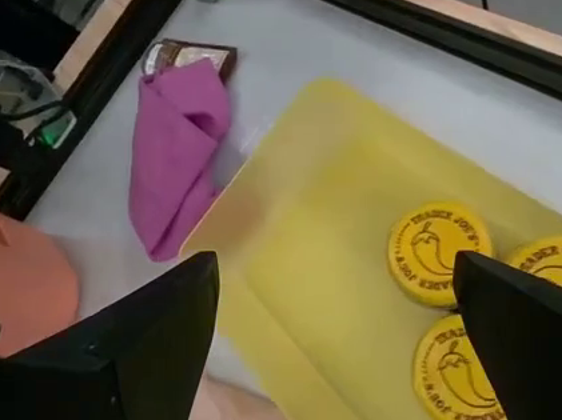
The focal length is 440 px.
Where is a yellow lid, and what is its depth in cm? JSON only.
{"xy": [439, 231], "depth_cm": 20.0}
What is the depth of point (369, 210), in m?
0.344
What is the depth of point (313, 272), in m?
0.351
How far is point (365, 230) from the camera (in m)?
0.341
